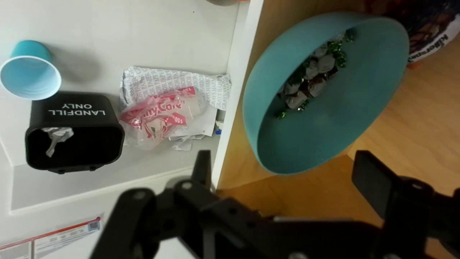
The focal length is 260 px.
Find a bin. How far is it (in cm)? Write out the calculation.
Position in the image: (77, 108)
Opposite edges: (74, 91), (74, 171)
Apparent span = 171 - 91 = 80 px
Real span ≈ 20.0 cm
Distance = focal length * real span / apparent span = 260 * 20.0 / 80 = 65.0 cm
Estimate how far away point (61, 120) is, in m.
0.57
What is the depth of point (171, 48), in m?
0.74
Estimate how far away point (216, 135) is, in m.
0.97
